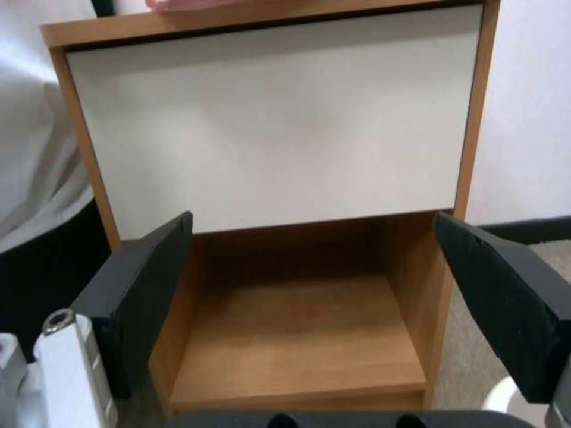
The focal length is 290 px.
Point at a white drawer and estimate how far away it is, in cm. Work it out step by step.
Position in the image: (324, 120)
Endpoints: (93, 146), (467, 105)
Size in pixels = sqrt((467 - 93)^2 + (146 - 105)^2) = 376 px
Physical size ≈ 35.6 cm
Distance from the camera = focal length * physical size / size in pixels = 290 * 35.6 / 376 = 27.5 cm
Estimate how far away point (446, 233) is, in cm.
11.4
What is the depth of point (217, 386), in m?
0.448
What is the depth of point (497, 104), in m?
0.601
